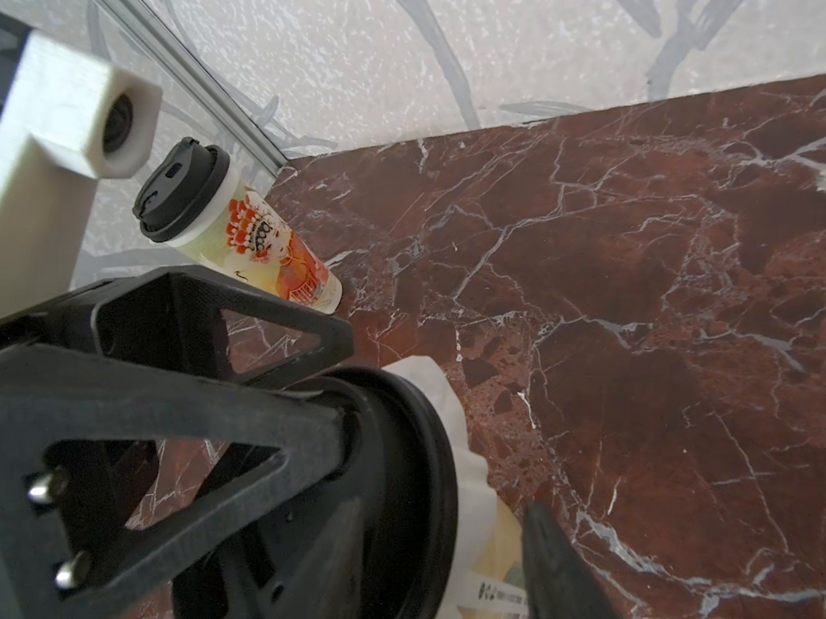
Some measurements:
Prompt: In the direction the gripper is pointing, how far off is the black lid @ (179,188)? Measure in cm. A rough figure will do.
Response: 24 cm

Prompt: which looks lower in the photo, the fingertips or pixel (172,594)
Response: pixel (172,594)

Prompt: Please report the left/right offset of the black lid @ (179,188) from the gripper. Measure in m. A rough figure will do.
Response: 0.20 m to the left

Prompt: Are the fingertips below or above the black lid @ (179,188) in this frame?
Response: below

